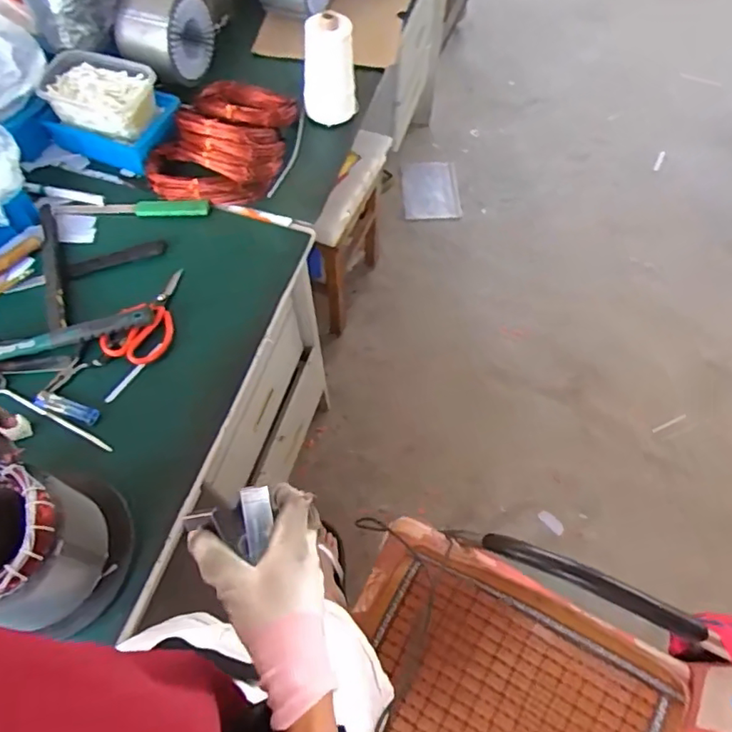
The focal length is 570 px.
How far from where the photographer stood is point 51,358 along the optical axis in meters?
0.782

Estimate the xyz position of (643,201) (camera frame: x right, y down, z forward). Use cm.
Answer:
(88.4, -52.3, 181.3)

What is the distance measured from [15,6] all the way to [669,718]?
1.398 meters

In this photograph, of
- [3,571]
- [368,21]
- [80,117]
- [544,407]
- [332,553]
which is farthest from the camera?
[544,407]

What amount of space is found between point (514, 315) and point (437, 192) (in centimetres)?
49.1

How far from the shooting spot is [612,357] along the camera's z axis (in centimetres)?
159.1

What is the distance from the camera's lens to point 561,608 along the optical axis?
812 millimetres

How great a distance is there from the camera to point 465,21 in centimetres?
205.4

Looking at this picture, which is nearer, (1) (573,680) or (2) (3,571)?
(2) (3,571)

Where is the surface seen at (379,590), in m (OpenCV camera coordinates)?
(0.020, 0.334, 0.847)

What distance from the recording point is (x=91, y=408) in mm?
750

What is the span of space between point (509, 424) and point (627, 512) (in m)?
0.362

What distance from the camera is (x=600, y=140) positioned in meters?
1.898

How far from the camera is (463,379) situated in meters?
1.608

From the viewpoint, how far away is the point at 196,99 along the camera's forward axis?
957mm

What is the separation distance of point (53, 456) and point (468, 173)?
5.183 ft

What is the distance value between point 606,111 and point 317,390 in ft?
4.989

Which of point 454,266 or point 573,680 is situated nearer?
point 573,680

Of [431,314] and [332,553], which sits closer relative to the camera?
[332,553]

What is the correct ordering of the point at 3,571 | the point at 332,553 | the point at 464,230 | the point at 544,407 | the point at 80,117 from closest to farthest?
1. the point at 3,571
2. the point at 80,117
3. the point at 332,553
4. the point at 544,407
5. the point at 464,230

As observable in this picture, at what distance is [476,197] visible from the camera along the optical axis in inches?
75.76

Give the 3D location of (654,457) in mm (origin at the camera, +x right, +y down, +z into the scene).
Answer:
(747, 237, 1475)

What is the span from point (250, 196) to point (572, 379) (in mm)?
1061
